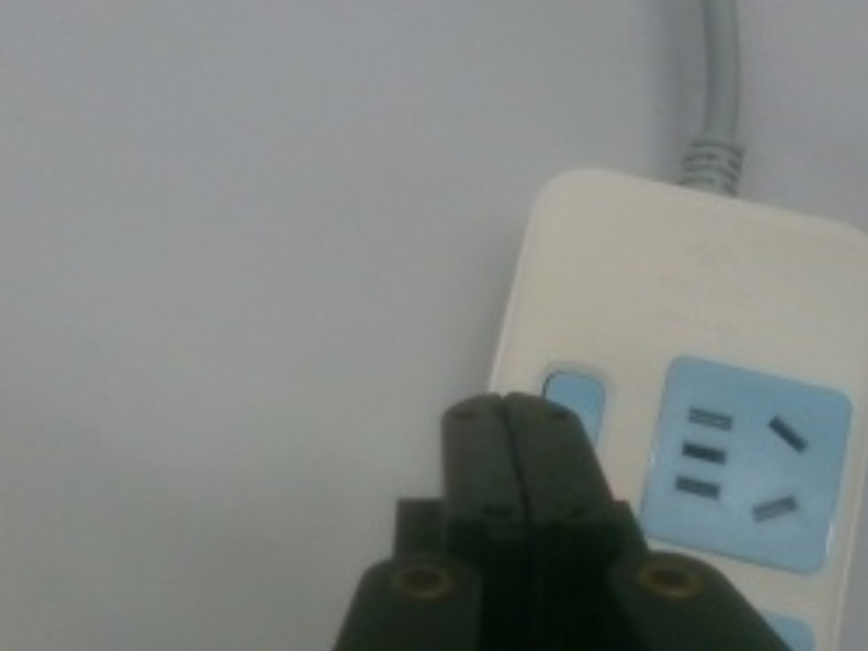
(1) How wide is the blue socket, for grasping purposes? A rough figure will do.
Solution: 3 cm
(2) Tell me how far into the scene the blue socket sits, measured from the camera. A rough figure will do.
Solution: 14 cm
